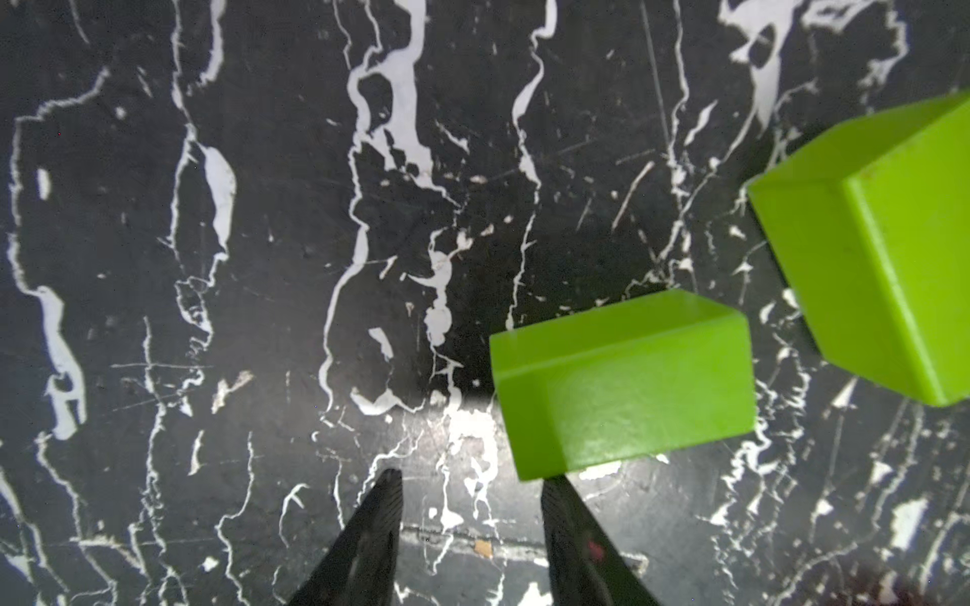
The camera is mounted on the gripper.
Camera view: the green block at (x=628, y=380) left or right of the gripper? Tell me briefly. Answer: My answer: right.
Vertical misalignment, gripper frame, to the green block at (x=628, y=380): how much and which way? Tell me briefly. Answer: Just 3.7 centimeters up.
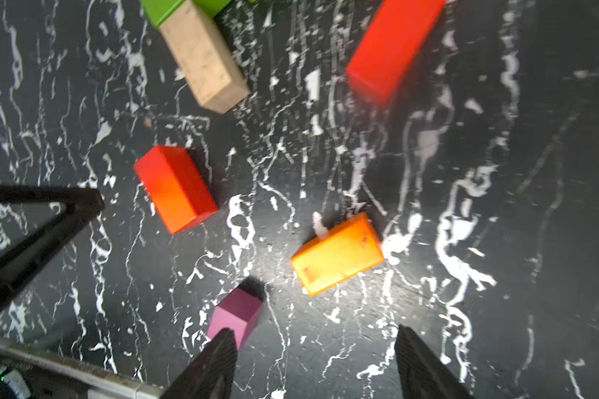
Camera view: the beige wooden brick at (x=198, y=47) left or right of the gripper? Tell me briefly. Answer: My answer: left.
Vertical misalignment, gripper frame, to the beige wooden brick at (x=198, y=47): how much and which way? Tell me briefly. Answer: Just 10.2 centimeters up.
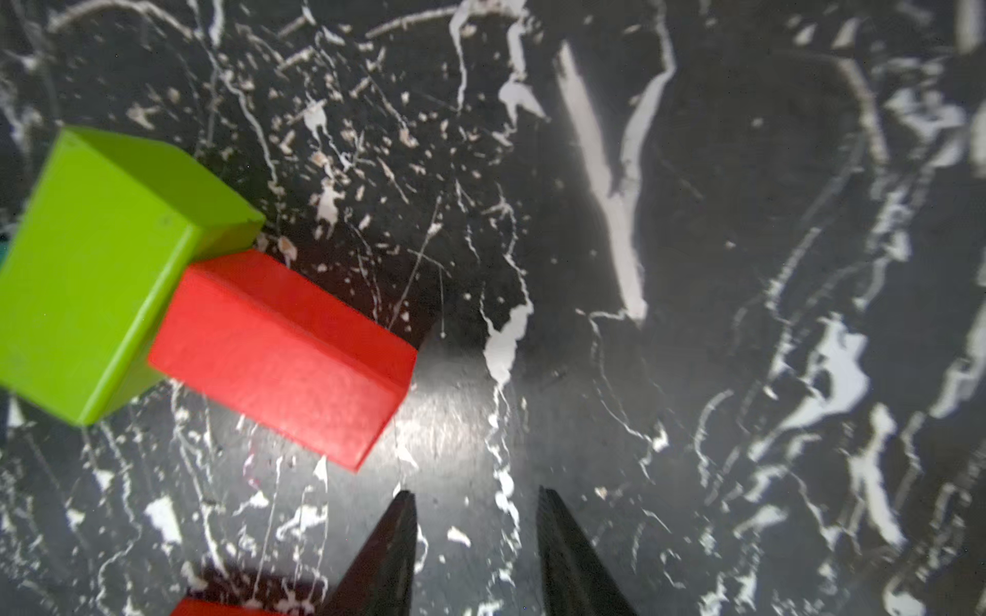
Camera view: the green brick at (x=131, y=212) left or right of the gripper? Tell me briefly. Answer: My answer: left.
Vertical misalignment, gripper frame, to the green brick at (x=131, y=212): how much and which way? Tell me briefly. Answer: Just 7.3 centimeters up.
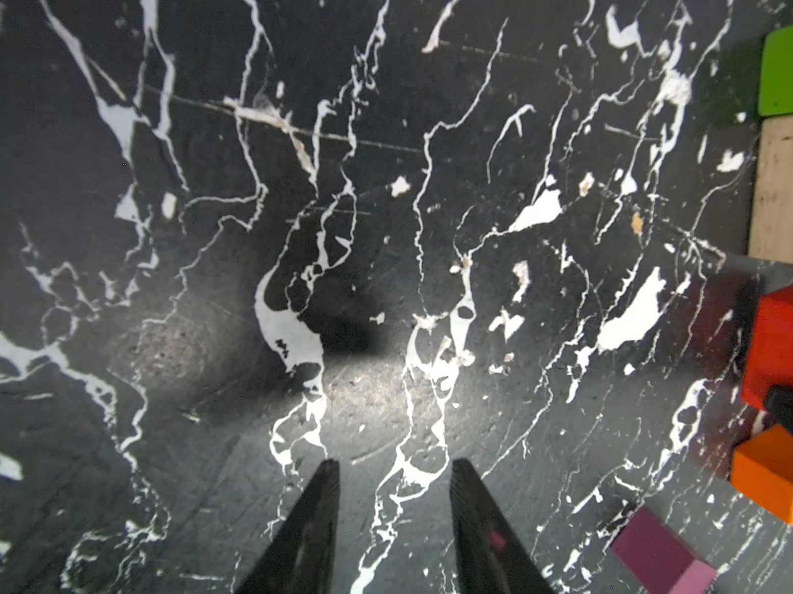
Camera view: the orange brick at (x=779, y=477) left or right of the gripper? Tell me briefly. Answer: My answer: right.
